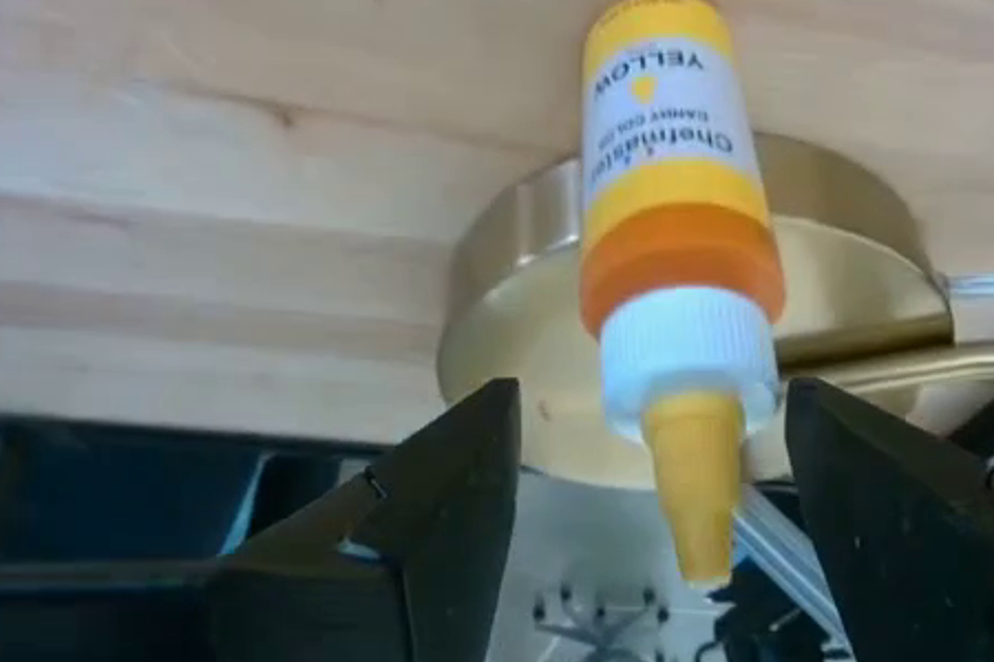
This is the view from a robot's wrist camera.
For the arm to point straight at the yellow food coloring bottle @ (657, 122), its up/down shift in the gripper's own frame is 0.040 m up.
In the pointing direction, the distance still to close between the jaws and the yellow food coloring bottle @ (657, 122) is 0.034 m.
